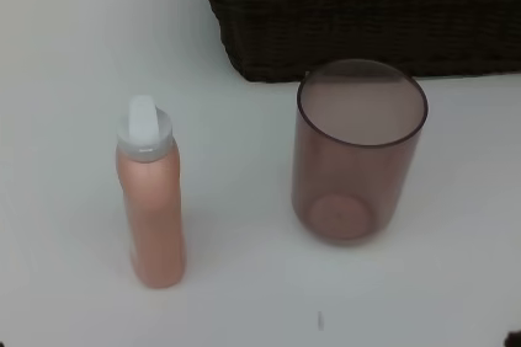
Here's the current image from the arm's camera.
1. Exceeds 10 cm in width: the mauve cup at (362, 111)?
nope
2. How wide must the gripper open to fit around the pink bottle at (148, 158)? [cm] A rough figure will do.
roughly 3 cm
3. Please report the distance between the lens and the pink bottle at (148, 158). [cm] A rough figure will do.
37 cm or so.
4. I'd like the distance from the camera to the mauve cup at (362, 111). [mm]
About 439 mm.
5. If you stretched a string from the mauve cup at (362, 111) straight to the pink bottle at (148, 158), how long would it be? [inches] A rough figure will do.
Approximately 5 in.
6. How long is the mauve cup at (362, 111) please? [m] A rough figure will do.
It measures roughly 0.11 m.
